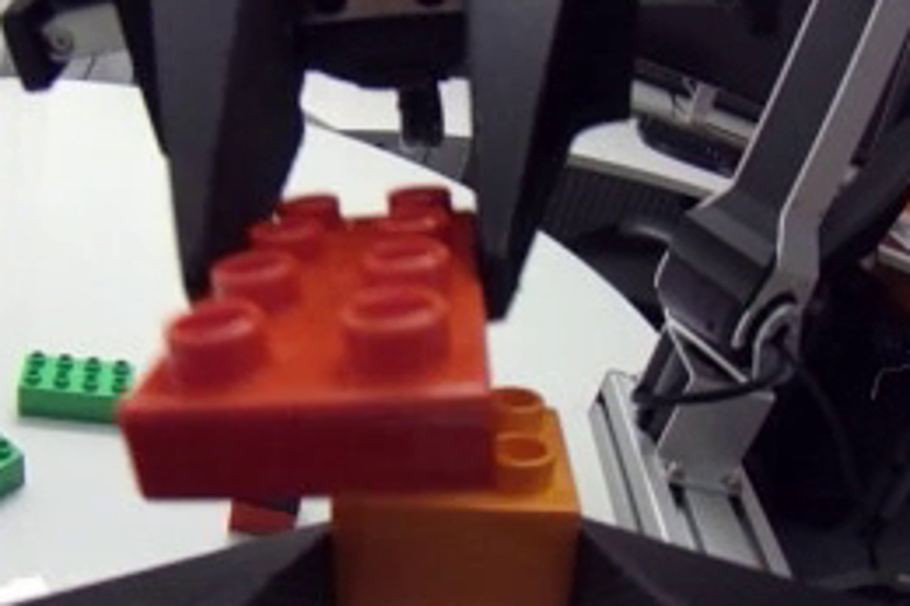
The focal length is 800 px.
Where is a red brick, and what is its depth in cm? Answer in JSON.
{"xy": [334, 341], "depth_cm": 7.3}
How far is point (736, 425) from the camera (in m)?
0.439
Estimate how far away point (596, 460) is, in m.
0.500
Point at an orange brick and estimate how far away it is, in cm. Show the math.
Position in the image: (456, 534)
Edges: (334, 506), (579, 506)
Size in the image = 579 - 334 = 245 px
True size ≈ 3.1 cm
Depth = focal length × true size / size in the image = 800 × 3.1 / 245 = 10.1 cm
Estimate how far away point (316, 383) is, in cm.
6.6
